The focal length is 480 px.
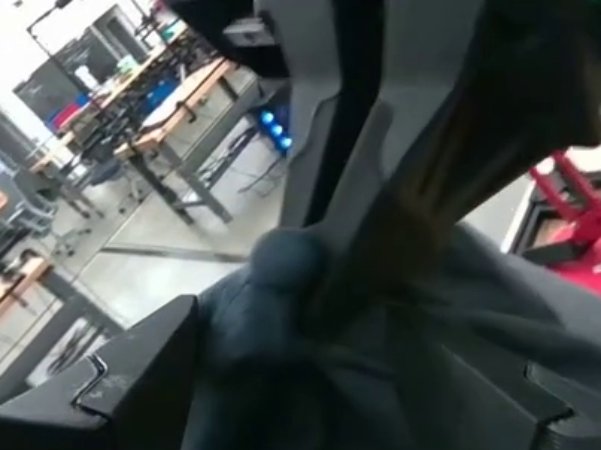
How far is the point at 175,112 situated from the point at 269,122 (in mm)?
699

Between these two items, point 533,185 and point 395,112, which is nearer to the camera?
point 395,112

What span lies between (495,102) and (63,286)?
2996 mm

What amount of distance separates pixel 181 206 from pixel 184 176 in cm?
48.2

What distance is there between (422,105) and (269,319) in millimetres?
50

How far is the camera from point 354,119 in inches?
4.33

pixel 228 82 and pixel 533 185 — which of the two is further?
pixel 228 82

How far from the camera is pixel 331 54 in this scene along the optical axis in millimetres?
107

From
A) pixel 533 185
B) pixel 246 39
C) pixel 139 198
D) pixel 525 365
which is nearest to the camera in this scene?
pixel 525 365

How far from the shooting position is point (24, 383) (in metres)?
2.497

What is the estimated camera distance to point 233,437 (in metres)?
0.096

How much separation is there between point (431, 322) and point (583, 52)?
55mm

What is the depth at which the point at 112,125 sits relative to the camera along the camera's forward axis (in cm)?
363.7

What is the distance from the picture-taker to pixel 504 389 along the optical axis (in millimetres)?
68

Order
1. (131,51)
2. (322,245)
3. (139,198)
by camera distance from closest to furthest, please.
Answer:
(322,245), (131,51), (139,198)

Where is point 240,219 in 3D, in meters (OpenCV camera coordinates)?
(-0.443, -0.036, 3.504)

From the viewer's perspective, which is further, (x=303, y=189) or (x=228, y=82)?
(x=228, y=82)

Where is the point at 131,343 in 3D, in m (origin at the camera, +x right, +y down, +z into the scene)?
(-0.028, 0.020, 0.078)

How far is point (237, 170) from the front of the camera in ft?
13.097

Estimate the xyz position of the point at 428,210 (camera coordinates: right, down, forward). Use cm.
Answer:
(2.7, -0.3, 10.6)

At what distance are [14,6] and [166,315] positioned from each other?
4.695 meters

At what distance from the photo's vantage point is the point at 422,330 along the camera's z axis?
90 mm

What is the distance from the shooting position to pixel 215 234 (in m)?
3.566
